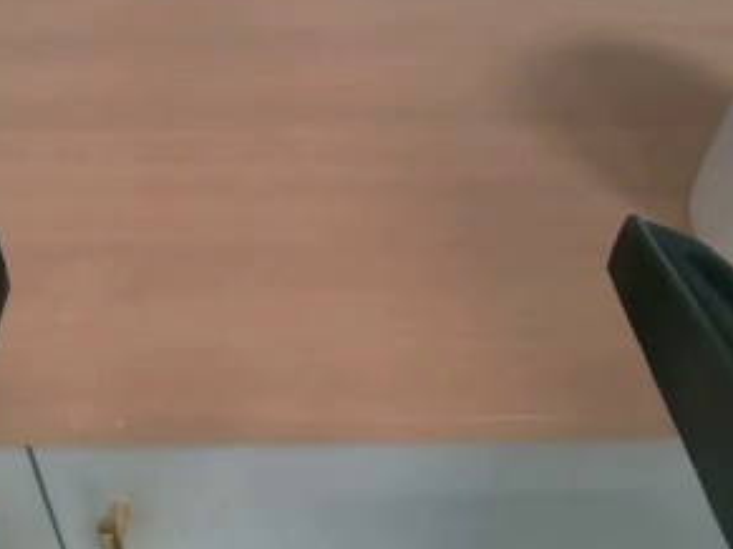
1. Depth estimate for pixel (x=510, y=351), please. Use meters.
0.416m
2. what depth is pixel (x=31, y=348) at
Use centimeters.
38.3cm
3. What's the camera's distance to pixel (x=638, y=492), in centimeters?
44.7cm
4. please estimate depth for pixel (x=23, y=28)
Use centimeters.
61.5cm
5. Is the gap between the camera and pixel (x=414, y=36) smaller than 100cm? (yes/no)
Yes
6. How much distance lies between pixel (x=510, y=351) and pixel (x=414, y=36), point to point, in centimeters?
32.6cm
